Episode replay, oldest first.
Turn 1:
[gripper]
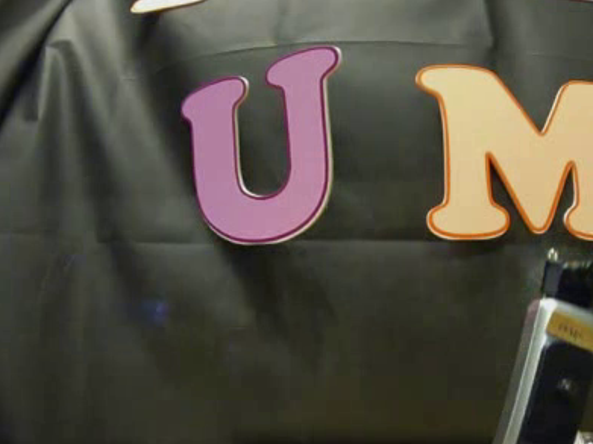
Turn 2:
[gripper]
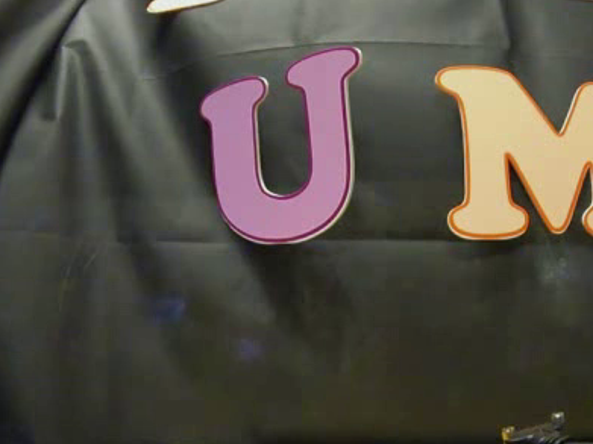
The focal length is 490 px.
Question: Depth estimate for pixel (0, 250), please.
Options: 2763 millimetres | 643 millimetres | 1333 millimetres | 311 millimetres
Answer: 643 millimetres

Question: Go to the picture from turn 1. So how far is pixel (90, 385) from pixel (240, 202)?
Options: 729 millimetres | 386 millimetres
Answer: 386 millimetres

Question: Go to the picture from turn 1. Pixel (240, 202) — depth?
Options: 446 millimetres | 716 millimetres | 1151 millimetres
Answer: 716 millimetres

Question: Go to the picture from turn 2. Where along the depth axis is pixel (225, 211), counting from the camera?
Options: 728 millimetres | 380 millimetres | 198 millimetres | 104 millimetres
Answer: 728 millimetres

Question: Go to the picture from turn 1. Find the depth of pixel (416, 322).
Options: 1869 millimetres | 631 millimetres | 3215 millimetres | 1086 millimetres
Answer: 631 millimetres

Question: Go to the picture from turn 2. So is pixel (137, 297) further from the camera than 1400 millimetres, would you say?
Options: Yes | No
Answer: No

